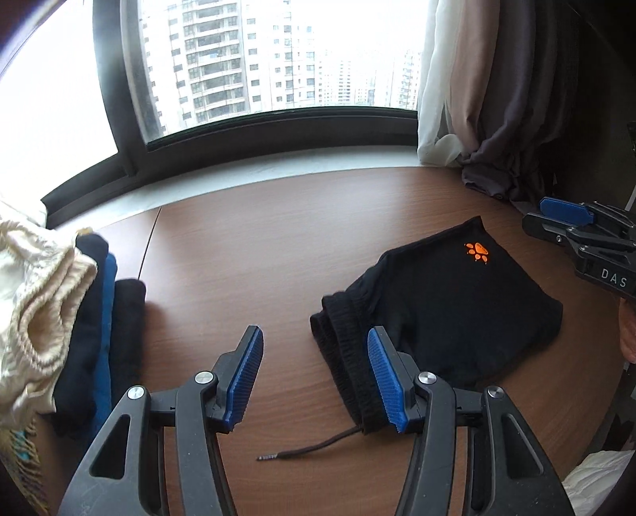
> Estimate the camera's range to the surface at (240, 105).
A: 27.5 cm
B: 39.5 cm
B
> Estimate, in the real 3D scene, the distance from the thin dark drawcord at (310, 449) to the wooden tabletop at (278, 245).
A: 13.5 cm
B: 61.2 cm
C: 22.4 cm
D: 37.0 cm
C
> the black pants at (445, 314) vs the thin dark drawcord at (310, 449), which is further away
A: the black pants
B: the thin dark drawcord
A
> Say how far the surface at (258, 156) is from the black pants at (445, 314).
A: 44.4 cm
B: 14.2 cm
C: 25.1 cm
A
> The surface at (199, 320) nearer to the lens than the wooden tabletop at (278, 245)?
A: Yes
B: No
A
